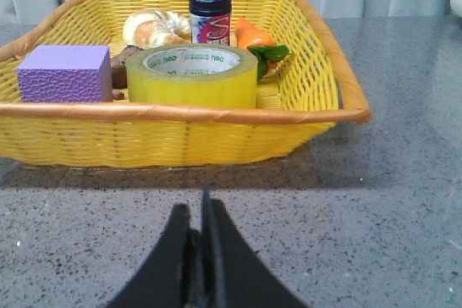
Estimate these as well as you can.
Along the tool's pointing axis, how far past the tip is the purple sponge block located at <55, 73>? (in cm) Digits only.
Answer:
20.3
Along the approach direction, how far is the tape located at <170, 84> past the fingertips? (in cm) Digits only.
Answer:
19.7
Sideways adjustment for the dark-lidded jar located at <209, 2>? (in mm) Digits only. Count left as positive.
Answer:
-14
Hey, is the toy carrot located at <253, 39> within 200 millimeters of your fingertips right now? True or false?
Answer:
false
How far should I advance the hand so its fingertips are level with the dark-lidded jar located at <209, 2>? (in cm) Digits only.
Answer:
36.6
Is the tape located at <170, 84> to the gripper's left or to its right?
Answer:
left
